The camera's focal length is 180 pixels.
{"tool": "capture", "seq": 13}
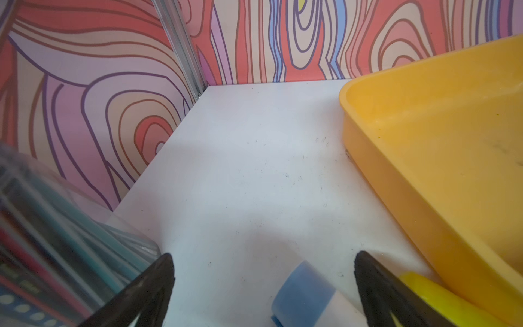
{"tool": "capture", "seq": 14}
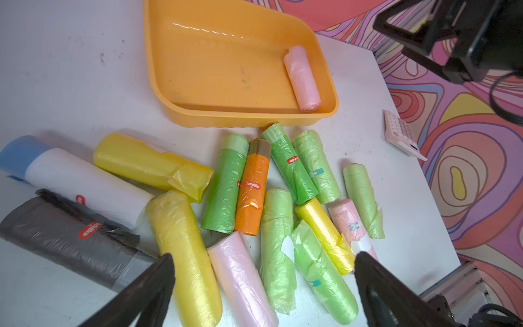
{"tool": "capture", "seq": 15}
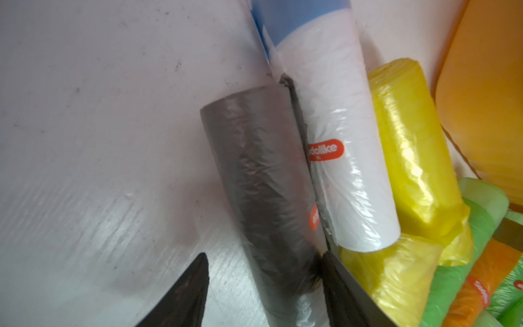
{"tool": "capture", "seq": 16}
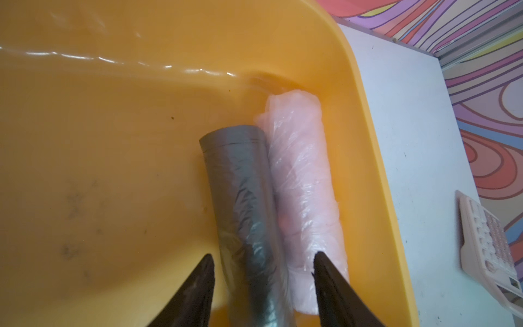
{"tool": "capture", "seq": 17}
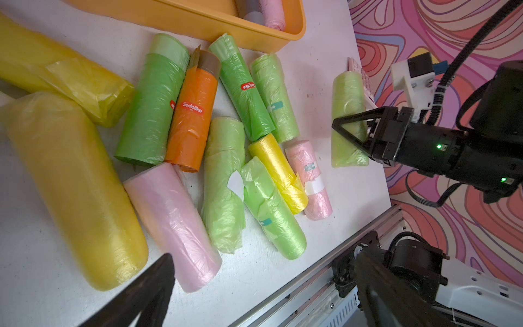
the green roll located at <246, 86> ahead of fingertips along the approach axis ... 226 mm
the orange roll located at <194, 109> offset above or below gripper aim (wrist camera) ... up 40 mm
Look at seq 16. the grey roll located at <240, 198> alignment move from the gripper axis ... left 13 mm, up 19 mm
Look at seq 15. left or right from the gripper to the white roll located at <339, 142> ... right
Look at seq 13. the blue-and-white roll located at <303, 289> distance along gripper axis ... 14 mm
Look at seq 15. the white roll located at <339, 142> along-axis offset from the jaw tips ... 26 mm
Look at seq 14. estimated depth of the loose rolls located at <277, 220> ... 278 mm
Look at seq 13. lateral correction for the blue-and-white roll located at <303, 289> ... right
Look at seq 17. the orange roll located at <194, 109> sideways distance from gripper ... left 81 mm
